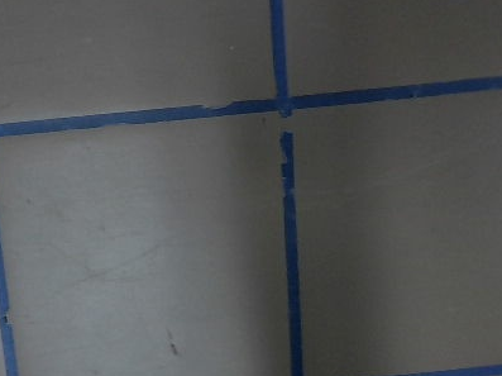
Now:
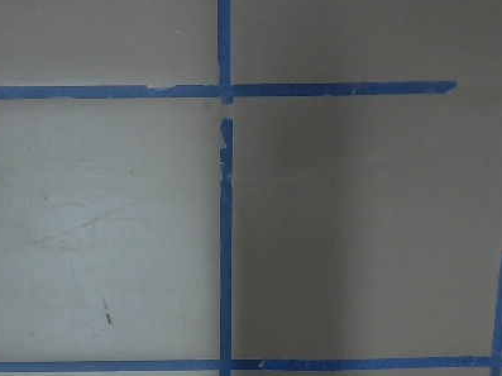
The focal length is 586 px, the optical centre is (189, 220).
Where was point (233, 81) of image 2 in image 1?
[290, 93]
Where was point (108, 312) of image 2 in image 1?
[173, 342]
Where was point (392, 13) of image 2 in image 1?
[448, 12]
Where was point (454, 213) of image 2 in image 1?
out of view
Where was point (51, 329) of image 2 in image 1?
[116, 365]
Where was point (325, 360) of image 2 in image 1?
[403, 375]
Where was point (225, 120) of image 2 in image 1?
[285, 134]
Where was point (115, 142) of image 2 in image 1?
[172, 166]
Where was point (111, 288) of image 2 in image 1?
[176, 316]
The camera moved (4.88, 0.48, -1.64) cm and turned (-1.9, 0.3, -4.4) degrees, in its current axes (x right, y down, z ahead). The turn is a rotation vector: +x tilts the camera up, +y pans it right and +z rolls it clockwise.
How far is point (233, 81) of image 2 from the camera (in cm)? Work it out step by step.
Match in image 1: (290, 93)
Lens distortion: small
Without the rotation = (290, 93) rotated by (1.9, -0.3, 4.4) degrees = (298, 81)
Parallax in x = 298 - 233 = 65 px
Pixels from centre = 298 - 189 = 109 px
Depth = (focal length * move right - pixels from centre * move ahead) / parallax = (586 * 4.88 - 109 * (-1.64)) / 65 = (2859.68 - (-178.76)) / 65 = 3038.44 / 65 = 46.7 cm
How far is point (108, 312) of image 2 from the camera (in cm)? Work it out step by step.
Match in image 1: (173, 342)
Lens distortion: small
Without the rotation = (173, 342) rotated by (1.9, -0.3, 4.4) degrees = (162, 320)
Parallax in x = 162 - 108 = 54 px
Pixels from centre = 162 - 189 = -27 px
Depth = (focal length * move right - pixels from centre * move ahead) / parallax = (586 * 4.88 - (-27) * (-1.64)) / 54 = (2859.68 - 44.28) / 54 = 2815.4 / 54 = 52.1 cm
